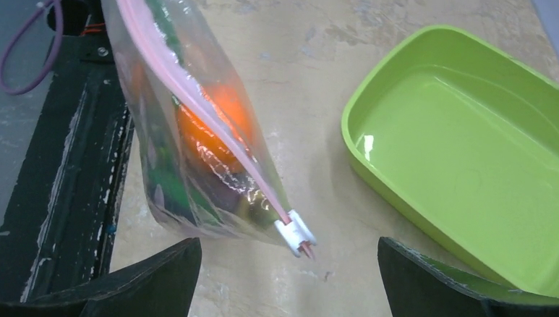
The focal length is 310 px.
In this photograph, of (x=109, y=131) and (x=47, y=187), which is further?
(x=109, y=131)

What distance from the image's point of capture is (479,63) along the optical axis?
0.45 meters

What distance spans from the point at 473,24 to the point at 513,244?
0.40m

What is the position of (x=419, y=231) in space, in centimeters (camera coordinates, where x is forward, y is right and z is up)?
(40.0, 18.3, -9.5)

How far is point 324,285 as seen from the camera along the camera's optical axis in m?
0.37

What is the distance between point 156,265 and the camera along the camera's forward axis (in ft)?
0.33

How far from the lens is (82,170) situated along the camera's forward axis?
1.355 ft

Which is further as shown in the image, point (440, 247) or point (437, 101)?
point (437, 101)

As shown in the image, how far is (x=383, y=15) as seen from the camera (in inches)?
22.01

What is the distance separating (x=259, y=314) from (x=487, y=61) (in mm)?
465

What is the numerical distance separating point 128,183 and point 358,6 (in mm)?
482

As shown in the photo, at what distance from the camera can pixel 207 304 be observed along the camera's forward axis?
1.169 feet

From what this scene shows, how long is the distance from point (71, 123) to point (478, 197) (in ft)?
1.86

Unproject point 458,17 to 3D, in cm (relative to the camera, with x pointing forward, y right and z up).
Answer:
(56.8, 33.2, 26.2)

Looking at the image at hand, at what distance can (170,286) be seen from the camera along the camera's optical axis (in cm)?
10.7

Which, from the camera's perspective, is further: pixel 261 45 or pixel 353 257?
pixel 261 45

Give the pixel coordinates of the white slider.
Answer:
[297,234]

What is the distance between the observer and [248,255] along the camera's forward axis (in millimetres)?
381
